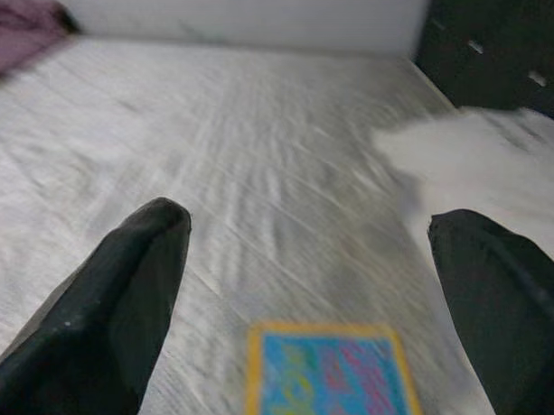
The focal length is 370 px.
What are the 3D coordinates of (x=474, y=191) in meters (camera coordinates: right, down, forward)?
(0.267, -0.022, 0.491)

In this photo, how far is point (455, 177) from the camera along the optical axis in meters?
0.529

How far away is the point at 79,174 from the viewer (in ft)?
2.318

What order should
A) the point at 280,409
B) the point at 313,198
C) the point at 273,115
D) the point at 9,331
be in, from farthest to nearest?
the point at 273,115
the point at 313,198
the point at 9,331
the point at 280,409

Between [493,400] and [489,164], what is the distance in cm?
52.3

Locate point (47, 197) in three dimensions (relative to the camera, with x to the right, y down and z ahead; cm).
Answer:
(-40.3, -1.9, 65.0)

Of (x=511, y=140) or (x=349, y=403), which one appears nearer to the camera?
(x=349, y=403)

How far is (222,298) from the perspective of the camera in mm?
506

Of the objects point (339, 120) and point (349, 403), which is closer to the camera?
point (349, 403)

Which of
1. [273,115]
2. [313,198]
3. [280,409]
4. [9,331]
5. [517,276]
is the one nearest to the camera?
[517,276]

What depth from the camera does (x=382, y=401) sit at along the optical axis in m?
0.410

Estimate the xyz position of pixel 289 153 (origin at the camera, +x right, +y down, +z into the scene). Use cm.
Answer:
(2.9, -11.9, 81.2)

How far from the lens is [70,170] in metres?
0.716

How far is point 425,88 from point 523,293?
1.236 m

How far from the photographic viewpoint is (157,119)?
896mm

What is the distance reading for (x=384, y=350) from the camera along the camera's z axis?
0.459 meters

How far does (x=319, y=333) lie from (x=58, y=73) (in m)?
1.087

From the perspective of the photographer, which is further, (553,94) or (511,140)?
(553,94)

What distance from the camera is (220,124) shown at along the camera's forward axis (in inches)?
35.21

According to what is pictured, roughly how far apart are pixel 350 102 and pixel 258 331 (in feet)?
2.542

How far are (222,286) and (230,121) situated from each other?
50.9 cm

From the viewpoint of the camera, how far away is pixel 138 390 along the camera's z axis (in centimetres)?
7.2

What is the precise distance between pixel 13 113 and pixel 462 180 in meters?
0.987
